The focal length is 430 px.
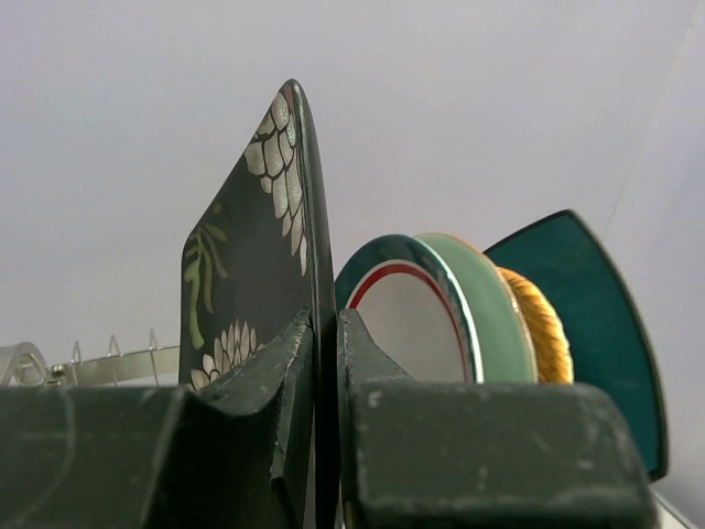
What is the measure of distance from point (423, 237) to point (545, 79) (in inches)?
14.46

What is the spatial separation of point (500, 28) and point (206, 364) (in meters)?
0.447

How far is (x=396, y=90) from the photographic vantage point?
44.3 centimetres

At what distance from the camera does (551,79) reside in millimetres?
512

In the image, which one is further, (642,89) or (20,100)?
(642,89)

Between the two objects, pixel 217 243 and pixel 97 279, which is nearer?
pixel 217 243

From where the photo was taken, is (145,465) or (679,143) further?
(679,143)

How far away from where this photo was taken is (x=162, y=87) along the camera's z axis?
1.176 ft

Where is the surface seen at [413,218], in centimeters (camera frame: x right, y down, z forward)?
(8.5, -6.1, 52.9)

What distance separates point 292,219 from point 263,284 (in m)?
0.037

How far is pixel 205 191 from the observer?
41.4 cm

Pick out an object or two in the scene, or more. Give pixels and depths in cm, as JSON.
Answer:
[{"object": "dark floral plate", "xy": [248, 255], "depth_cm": 20.6}]

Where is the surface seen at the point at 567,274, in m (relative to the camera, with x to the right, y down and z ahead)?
(0.153, 0.004, 0.293)

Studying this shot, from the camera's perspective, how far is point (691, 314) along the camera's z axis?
617 mm

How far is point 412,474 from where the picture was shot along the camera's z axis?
0.030 metres

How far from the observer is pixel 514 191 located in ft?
1.899

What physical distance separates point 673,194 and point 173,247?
0.667 meters

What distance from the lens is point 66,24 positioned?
314 millimetres
